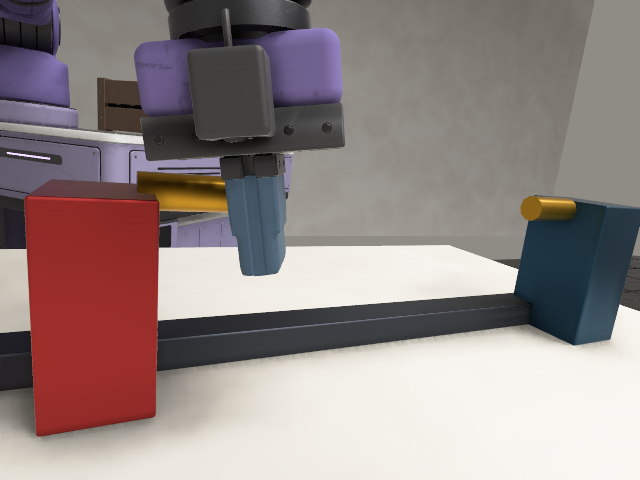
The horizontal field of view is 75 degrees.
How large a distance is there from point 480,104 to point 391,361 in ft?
18.798

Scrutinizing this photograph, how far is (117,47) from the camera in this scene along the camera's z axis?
11.819 feet

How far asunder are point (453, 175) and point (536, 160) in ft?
5.016

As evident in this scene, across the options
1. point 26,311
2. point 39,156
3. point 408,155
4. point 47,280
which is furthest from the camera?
point 408,155

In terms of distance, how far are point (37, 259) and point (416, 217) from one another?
5.355 meters

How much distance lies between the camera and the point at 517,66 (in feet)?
18.036

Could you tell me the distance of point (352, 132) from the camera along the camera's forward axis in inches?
185.74

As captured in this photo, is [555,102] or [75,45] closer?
[75,45]

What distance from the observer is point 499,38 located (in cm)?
527.2

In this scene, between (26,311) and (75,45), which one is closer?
(26,311)

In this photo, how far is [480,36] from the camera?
16.881 feet

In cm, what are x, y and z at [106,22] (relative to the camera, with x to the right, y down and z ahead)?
(-180.1, -183.5, 352.9)

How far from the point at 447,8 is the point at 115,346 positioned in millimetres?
5620

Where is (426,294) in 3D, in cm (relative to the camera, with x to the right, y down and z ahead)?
(13.5, 6.9, 53.0)

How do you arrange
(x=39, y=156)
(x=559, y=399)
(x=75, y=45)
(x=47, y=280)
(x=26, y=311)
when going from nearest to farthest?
(x=47, y=280), (x=559, y=399), (x=26, y=311), (x=39, y=156), (x=75, y=45)

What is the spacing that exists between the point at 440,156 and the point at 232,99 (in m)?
5.463

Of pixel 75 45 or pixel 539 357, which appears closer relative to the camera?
pixel 539 357

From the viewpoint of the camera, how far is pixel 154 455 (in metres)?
0.219

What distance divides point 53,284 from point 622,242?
471 millimetres

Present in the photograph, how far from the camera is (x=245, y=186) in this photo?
207mm

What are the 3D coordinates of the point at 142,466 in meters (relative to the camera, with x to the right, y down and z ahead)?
(-0.090, 0.114, 0.211)

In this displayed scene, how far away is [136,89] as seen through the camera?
1171mm

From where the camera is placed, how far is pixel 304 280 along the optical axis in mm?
538
